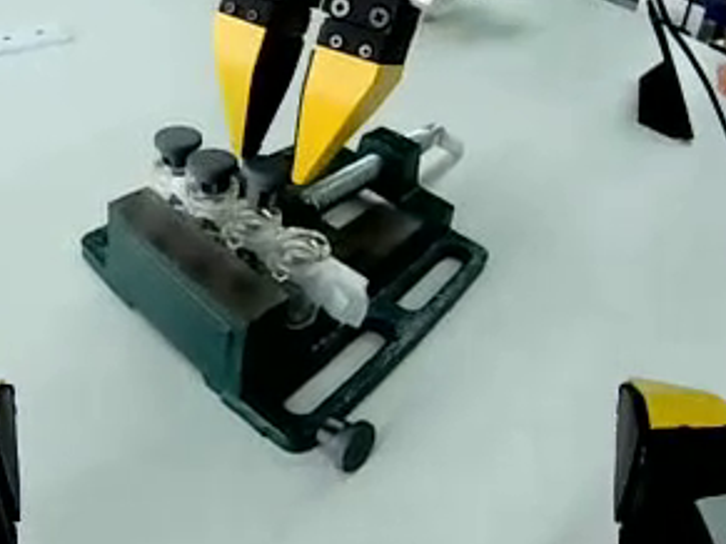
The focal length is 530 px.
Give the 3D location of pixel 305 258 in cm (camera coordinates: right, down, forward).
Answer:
(-1.9, -0.4, 17.3)

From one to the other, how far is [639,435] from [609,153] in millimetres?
399

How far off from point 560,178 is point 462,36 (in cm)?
35.5

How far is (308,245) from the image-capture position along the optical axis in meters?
0.175

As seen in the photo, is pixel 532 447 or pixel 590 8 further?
pixel 590 8

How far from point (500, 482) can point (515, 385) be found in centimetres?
4.8

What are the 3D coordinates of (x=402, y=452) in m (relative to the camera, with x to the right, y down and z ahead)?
(0.015, 0.064, 0.178)

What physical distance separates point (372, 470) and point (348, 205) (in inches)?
4.87

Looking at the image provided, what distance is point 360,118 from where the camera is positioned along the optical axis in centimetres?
15.0

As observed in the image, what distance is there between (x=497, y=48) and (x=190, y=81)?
0.420 meters

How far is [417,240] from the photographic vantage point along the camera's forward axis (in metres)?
0.244

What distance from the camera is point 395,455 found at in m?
0.177

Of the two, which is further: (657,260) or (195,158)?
(657,260)

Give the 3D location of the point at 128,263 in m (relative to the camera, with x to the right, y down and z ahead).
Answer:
(-0.087, -0.001, 0.183)

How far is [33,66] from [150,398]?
33.4 centimetres

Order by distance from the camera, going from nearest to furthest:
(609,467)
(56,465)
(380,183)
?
1. (56,465)
2. (609,467)
3. (380,183)

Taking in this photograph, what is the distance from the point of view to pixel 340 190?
235 mm

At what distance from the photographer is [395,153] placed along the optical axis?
0.839ft

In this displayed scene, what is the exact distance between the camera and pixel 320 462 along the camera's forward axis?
0.169 m

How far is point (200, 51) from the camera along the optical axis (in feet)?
1.398

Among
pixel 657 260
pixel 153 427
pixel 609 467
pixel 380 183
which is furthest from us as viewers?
pixel 657 260

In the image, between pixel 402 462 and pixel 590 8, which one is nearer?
pixel 402 462

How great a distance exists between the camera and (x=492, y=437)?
190 millimetres
